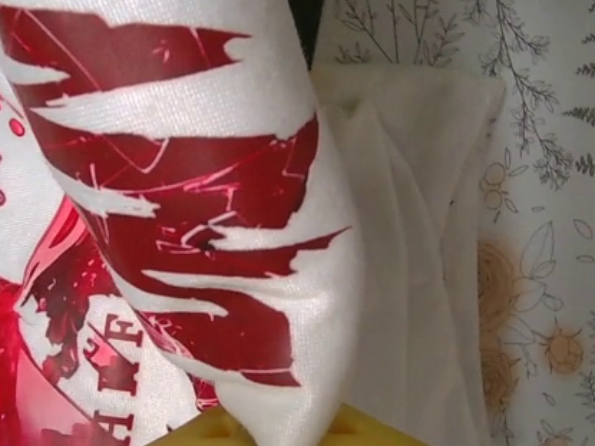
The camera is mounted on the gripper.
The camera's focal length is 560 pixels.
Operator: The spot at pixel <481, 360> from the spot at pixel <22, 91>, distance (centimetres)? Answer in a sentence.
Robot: The segment joining the spot at pixel <481, 360> and the spot at pixel <22, 91> has a length of 22.4 cm.
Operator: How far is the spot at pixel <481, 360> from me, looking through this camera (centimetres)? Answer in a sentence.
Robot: The depth of the spot at pixel <481, 360> is 24.5 cm.
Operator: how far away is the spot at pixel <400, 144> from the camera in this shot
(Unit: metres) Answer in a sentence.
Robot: From the lens, the spot at pixel <400, 144> is about 0.223 m away.
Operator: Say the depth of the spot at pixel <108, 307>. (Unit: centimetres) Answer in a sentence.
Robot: The spot at pixel <108, 307> has a depth from the camera of 11.3 cm.
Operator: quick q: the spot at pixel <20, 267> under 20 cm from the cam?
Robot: yes
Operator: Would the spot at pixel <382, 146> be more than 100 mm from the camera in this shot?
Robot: yes
